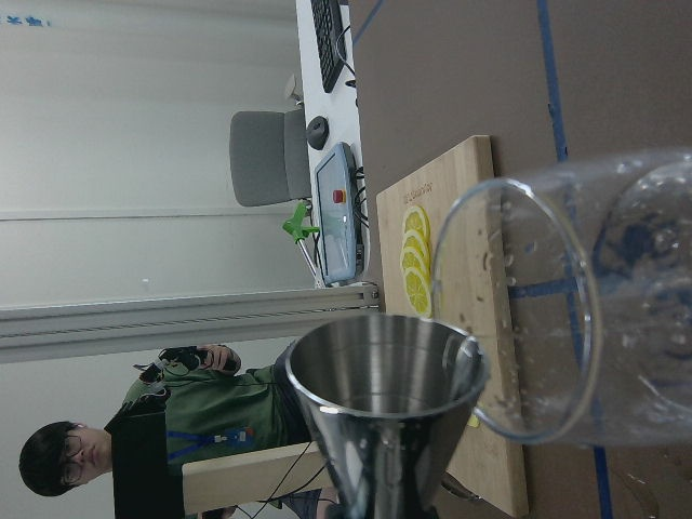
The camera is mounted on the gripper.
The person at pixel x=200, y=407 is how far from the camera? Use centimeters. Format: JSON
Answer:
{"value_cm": 163.0}
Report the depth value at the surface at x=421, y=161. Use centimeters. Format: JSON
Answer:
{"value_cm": 57.4}
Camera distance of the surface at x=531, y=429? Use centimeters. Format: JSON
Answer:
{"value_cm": 16.5}
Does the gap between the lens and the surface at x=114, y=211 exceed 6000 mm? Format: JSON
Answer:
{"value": false}
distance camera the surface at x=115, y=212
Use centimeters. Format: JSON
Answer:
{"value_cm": 245.1}
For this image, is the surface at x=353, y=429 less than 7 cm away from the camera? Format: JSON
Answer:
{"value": false}
